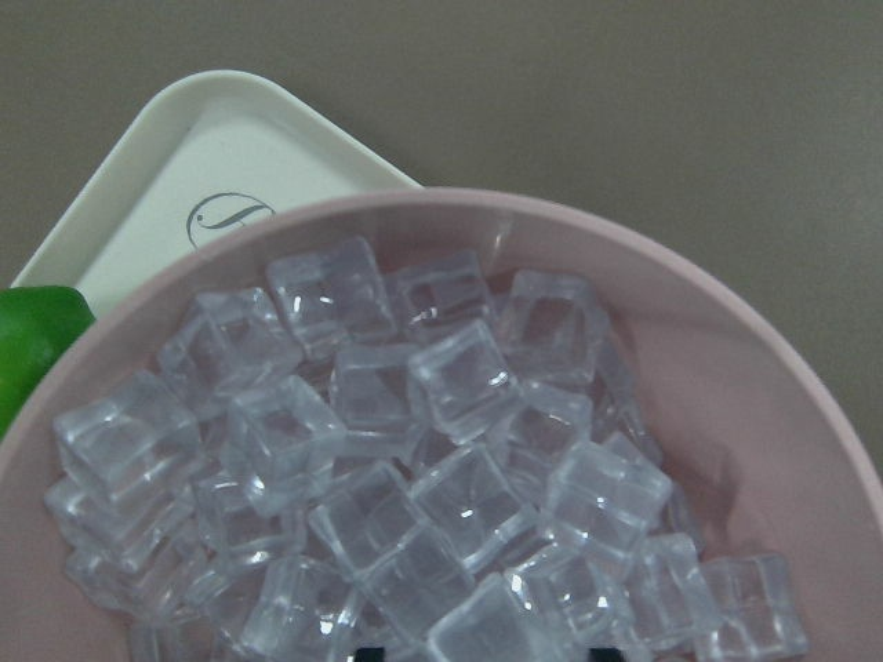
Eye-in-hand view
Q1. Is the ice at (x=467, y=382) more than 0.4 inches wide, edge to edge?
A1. Yes.

